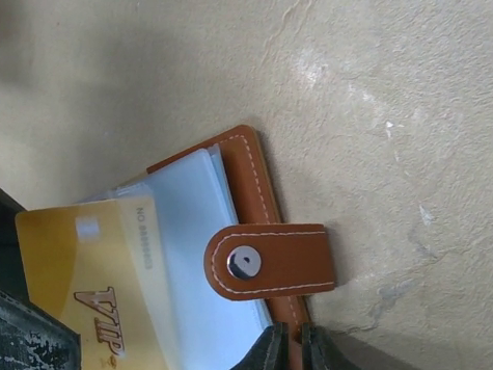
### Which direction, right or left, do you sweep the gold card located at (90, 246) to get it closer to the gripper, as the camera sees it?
right

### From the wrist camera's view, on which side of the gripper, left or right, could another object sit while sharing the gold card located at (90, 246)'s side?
left

